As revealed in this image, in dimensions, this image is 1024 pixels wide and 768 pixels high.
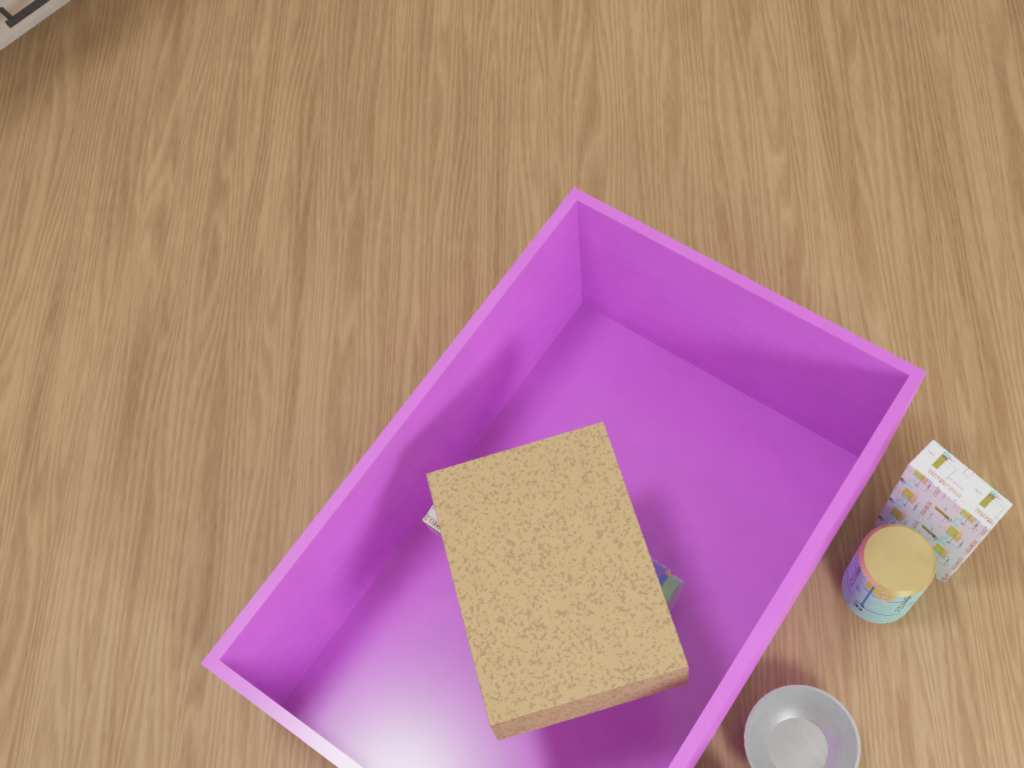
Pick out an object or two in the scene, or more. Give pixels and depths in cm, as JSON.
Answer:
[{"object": "box", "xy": [554, 582], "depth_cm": 108.8}]

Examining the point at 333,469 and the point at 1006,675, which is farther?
the point at 333,469

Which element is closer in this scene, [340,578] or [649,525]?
[340,578]

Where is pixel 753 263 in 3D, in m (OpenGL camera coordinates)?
(0.292, 0.146, -1.464)

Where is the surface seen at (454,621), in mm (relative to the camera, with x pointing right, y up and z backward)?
(-62, -254, -1297)

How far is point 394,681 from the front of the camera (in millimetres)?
1274

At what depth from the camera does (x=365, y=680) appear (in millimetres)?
1277

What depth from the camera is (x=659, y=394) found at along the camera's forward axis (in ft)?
4.576

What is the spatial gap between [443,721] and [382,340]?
459mm

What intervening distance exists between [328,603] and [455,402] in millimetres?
243

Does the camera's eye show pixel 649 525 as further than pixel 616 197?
No

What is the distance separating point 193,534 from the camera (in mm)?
1367

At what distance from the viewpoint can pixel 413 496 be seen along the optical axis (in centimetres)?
129.3

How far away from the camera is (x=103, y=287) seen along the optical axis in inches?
59.87

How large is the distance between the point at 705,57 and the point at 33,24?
94.7 cm

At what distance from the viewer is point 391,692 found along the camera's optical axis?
126.9 centimetres

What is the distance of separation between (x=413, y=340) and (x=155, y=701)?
0.498 meters

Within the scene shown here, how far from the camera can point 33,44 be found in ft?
5.603
